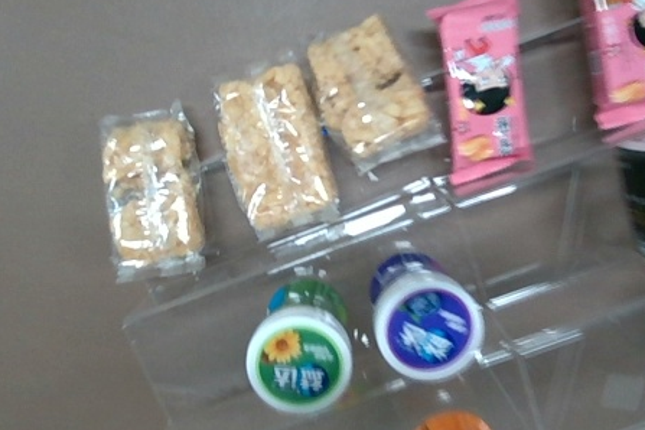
The green label at (300, 362) width, in centimeters? 4.2 cm
